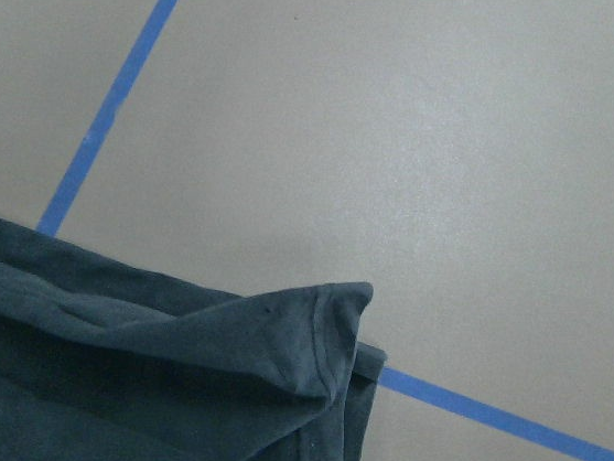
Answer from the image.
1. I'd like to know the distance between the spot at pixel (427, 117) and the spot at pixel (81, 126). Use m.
0.199
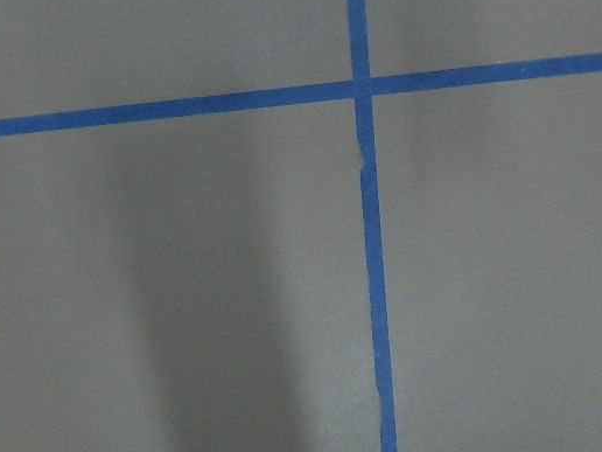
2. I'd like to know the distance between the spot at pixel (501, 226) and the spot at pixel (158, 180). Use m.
0.206
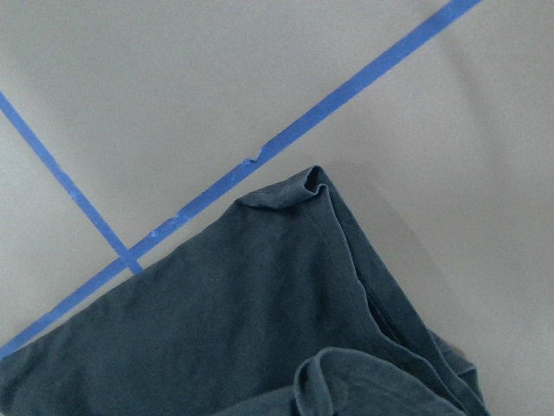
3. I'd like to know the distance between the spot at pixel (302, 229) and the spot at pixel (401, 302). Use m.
0.078
